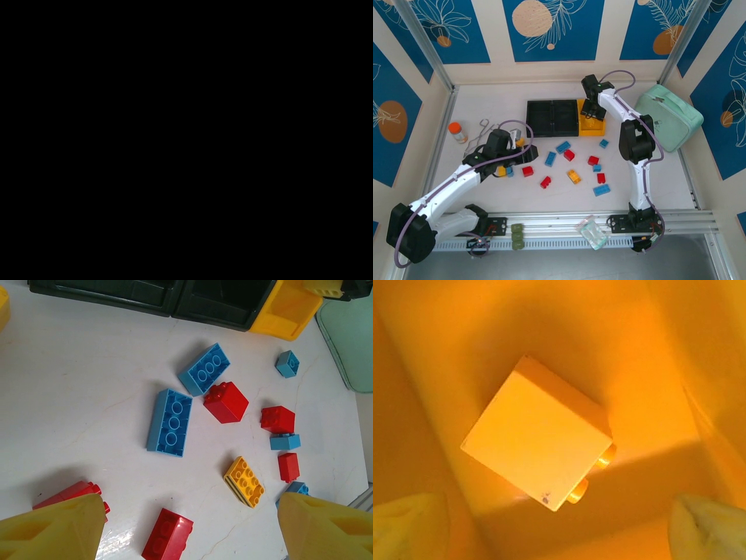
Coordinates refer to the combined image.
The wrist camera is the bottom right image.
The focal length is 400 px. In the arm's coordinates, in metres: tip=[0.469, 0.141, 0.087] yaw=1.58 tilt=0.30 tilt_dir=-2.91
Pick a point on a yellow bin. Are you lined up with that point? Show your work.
Yellow bin: pixel (709, 328)
Spot straight below the gripper: (566, 459)
Error right in the picture: about 0.033 m
Error up in the picture: about 0.043 m
Picture right, in the arm's axes = (cos(yaw), sin(yaw)) = (cos(1.58), sin(1.58)) = (-0.009, 1.000)
Picture up, in the arm's axes = (-sin(yaw), cos(yaw)) = (-1.000, -0.009)
Move = error right * picture right + error up * picture up = 0.033 * (-0.009, 1.000) + 0.043 * (-1.000, -0.009) = (-0.043, 0.033) m
Goal = tip + move = (0.469, 0.141) + (-0.043, 0.033) = (0.426, 0.174) m
Distance to move = sqrt((-0.043)^2 + 0.033^2) = 0.054 m
Lined up (within 0.02 m)? 0.054 >= 0.02, so no
